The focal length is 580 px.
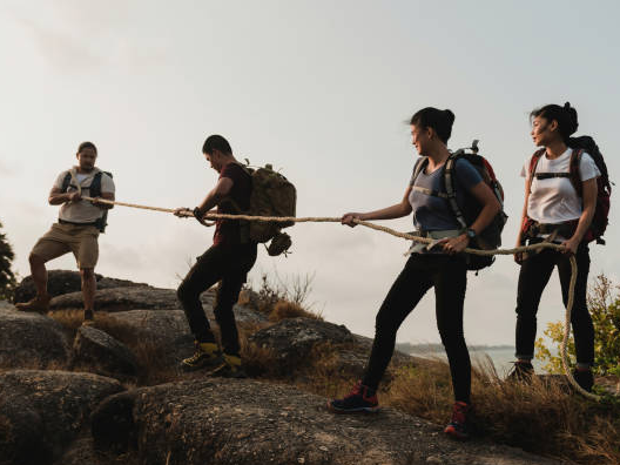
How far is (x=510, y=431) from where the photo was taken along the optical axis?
156 inches

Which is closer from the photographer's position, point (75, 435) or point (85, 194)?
point (75, 435)

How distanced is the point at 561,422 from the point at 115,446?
378cm

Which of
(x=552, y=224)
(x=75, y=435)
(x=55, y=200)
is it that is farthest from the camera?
(x=55, y=200)

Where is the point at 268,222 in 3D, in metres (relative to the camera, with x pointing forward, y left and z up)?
(5.57, 0.40, 0.10)

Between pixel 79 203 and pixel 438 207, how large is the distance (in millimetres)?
6069

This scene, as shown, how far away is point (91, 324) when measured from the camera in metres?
8.82

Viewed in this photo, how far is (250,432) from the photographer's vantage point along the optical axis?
407 cm

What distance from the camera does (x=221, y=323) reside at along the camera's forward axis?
5.75 metres

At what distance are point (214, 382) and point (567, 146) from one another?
367 cm

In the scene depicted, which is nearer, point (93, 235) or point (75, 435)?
point (75, 435)

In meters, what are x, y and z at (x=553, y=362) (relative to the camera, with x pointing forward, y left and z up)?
(7.19, -3.08, -1.64)

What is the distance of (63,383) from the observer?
5898 mm

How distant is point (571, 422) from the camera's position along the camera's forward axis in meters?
3.89

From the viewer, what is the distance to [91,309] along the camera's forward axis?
29.0 feet

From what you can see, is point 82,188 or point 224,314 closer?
point 224,314

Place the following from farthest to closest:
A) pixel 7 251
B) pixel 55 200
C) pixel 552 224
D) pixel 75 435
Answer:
pixel 7 251, pixel 55 200, pixel 75 435, pixel 552 224

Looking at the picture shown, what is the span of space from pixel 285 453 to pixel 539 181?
283cm

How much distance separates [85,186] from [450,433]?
6.34 meters

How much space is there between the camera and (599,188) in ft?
15.1

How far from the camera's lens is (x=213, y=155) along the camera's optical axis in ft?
18.7

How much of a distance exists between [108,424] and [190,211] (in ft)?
6.94

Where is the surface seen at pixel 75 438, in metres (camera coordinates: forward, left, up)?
(5.61, 2.25, -1.98)
